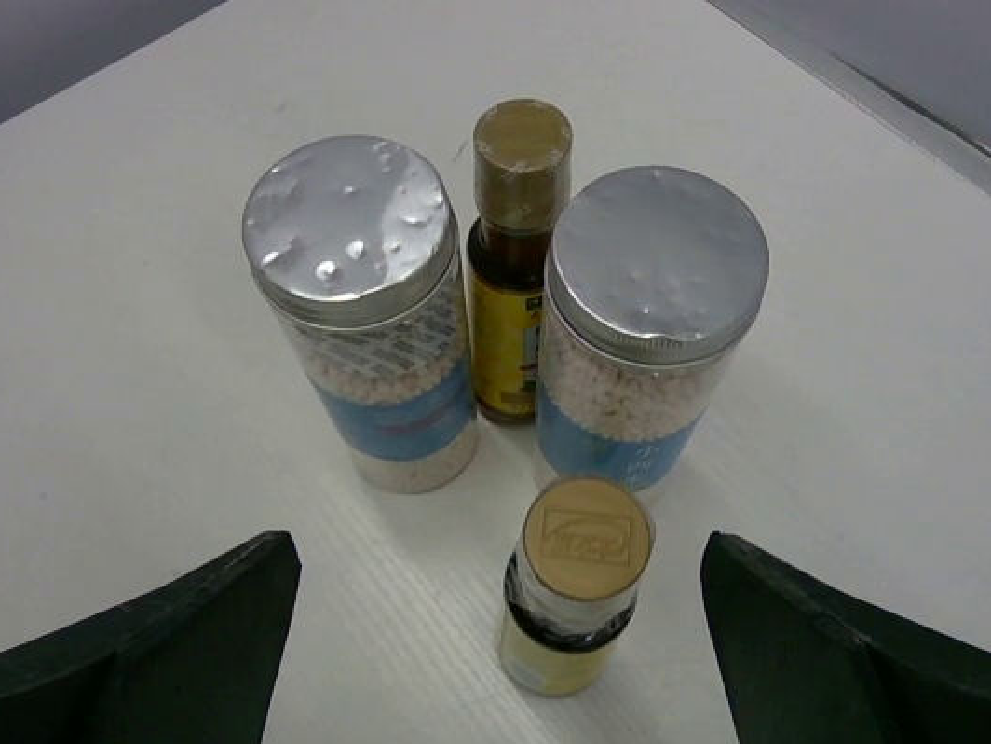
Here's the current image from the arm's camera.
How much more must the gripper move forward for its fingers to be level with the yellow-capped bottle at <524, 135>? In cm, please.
roughly 11.5 cm

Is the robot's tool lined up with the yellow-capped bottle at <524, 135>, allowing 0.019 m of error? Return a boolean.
false

